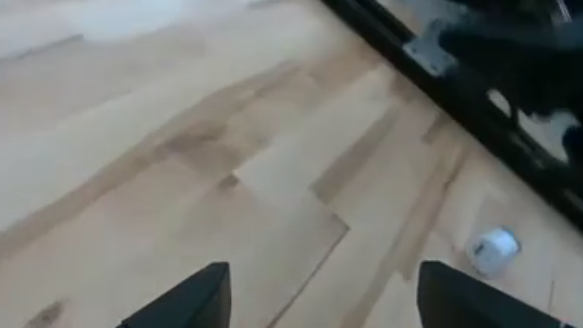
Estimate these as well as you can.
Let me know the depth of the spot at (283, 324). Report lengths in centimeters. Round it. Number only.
28
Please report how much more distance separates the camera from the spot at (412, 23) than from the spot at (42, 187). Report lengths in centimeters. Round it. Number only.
41
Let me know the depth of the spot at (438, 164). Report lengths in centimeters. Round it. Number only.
50
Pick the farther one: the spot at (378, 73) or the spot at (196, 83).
spot at (378, 73)
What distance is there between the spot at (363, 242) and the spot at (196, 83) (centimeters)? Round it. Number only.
17
